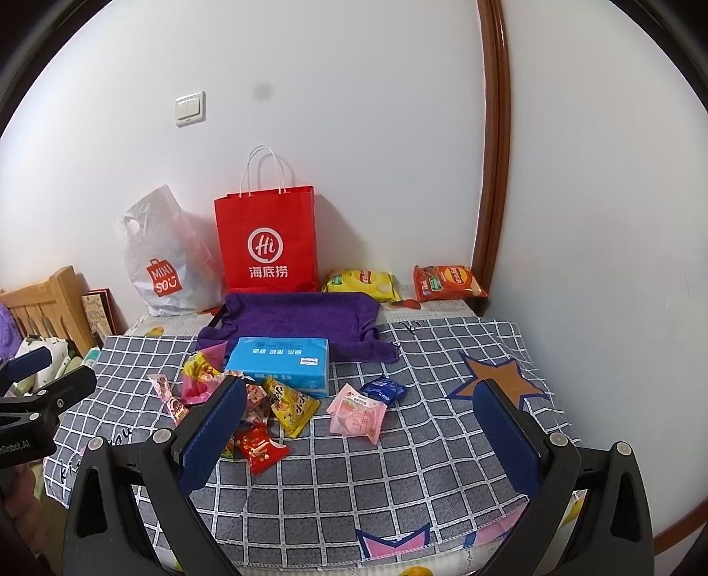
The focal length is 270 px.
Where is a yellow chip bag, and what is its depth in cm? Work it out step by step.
Pixel: (377, 285)
Edges: (327, 281), (394, 288)
Apparent size = sqrt((394 - 327)^2 + (288 - 281)^2) = 67 px
Physical size ≈ 16.8 cm
Depth = focal length * physical size / apparent size = 270 * 16.8 / 67 = 67.7 cm
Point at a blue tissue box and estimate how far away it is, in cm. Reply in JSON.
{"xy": [298, 363], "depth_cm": 38.3}
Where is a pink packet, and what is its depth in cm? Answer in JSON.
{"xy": [359, 414], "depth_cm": 33.5}
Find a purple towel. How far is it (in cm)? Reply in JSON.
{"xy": [343, 318], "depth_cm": 58.9}
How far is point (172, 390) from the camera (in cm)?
37.4
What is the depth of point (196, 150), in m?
0.53
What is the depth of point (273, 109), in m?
0.51
